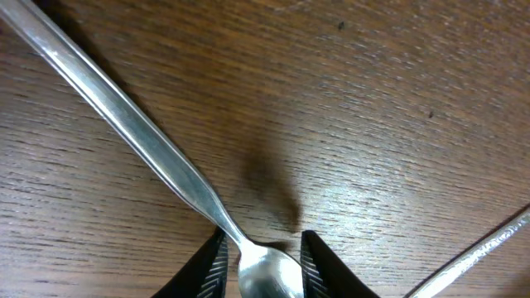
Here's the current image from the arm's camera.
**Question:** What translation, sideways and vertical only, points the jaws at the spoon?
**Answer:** Right: 0.2 cm; down: 1.9 cm.

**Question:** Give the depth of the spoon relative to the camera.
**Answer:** 10.7 cm.

